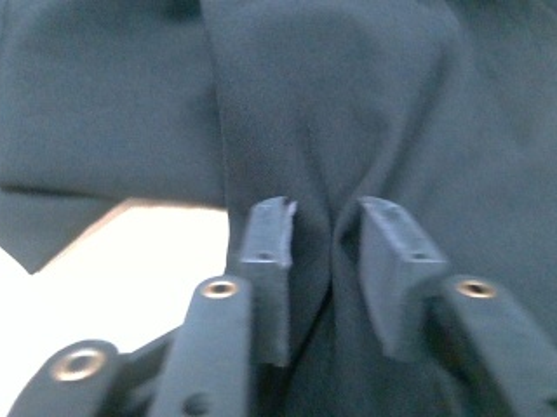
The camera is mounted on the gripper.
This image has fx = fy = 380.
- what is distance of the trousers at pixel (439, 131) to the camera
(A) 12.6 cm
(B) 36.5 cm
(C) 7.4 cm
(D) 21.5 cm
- (A) 12.6 cm
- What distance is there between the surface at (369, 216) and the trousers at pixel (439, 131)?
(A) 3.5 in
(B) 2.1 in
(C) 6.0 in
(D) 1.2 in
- (B) 2.1 in
